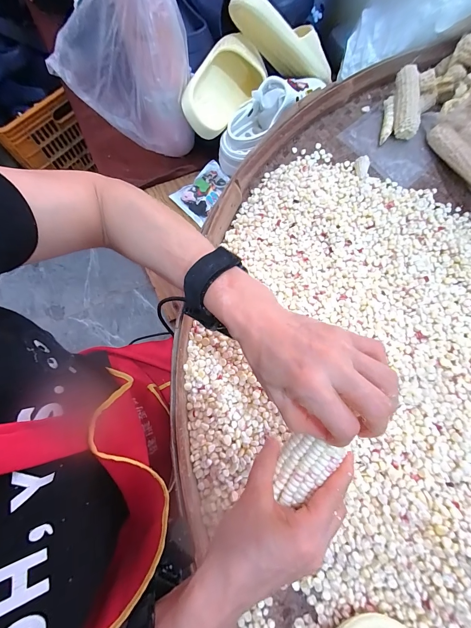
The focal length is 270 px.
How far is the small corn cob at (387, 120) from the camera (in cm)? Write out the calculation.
Opposite edges: (390, 95), (384, 142)
Real span ≈ 8.7 cm
Span in the image = √((390 - 384)² + (142 - 95)²) = 47 px
Depth = focal length × real span / span in the image = 270 × 8.7 / 47 = 50.0 cm
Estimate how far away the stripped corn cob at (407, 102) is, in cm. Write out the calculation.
Opposite edges: (409, 64), (406, 140)
Real span ≈ 13.2 cm
Span in the image = √((409 - 406)² + (140 - 64)²) = 76 px
Depth = focal length × real span / span in the image = 270 × 13.2 / 76 = 46.9 cm
